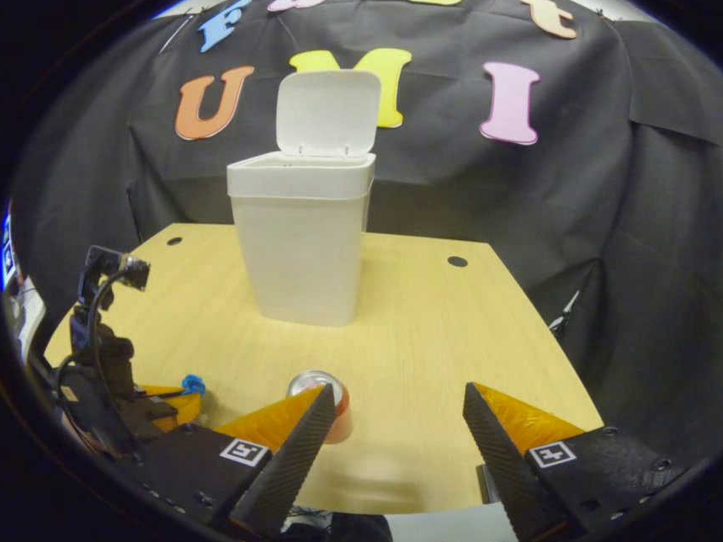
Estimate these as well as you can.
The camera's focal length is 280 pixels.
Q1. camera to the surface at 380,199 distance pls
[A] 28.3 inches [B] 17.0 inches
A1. [A]

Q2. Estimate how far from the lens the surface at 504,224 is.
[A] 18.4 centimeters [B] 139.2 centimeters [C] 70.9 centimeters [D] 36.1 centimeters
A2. [C]

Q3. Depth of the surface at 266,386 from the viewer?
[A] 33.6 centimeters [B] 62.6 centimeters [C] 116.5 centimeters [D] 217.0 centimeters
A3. [A]

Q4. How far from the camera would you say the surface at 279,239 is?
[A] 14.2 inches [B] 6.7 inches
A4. [A]

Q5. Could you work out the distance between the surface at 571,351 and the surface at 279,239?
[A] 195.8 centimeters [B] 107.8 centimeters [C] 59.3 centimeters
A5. [B]

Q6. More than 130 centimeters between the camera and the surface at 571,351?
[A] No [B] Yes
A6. [A]

